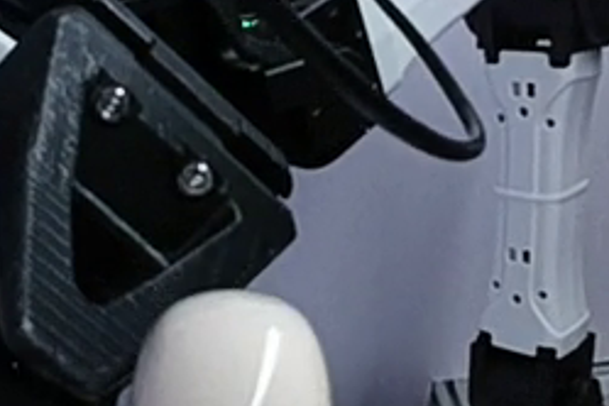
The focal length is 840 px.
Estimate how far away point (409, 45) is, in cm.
33.9
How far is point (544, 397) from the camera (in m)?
0.48
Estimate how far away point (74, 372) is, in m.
0.10
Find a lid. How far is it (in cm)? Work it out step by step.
Pixel: (228, 365)
Opposite edges: (138, 364), (324, 364)
Apparent size = 324 − 138 = 186 px
Real size ≈ 1.9 cm
Distance = focal length × real size / apparent size = 840 × 1.9 / 186 = 8.6 cm
